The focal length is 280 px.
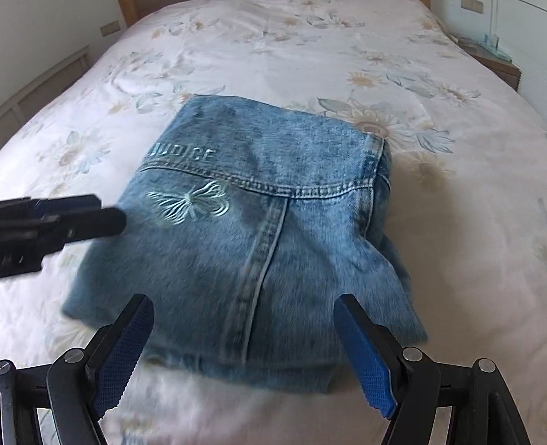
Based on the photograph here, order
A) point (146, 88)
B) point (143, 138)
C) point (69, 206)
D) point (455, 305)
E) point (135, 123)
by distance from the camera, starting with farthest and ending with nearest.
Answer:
1. point (146, 88)
2. point (135, 123)
3. point (143, 138)
4. point (455, 305)
5. point (69, 206)

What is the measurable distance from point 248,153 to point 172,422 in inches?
9.46

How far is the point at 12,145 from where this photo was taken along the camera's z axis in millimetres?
604

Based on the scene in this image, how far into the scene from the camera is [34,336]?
0.207 metres

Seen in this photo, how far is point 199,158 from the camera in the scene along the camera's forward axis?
0.807ft

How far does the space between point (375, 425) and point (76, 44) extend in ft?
7.809

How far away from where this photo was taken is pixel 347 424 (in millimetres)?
157

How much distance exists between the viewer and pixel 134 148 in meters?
0.425

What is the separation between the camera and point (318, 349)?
0.157 m

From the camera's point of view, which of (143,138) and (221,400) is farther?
(143,138)

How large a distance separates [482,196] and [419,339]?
0.203 metres

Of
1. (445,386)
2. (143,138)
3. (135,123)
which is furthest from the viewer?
(135,123)

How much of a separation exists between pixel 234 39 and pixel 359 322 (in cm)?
98.3

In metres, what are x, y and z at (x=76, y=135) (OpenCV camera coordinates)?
(-0.459, -0.208, 0.520)

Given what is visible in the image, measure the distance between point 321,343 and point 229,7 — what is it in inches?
49.55

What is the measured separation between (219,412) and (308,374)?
7.3 centimetres

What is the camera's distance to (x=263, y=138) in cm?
26.5

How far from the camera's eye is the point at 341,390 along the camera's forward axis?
174mm

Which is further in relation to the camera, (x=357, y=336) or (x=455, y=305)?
(x=455, y=305)

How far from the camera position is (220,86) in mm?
534

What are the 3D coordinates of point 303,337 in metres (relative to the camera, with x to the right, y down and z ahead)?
(0.019, 0.070, 0.160)

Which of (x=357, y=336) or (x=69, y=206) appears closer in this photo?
(x=357, y=336)

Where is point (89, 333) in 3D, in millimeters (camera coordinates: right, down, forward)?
(-174, 108, 212)
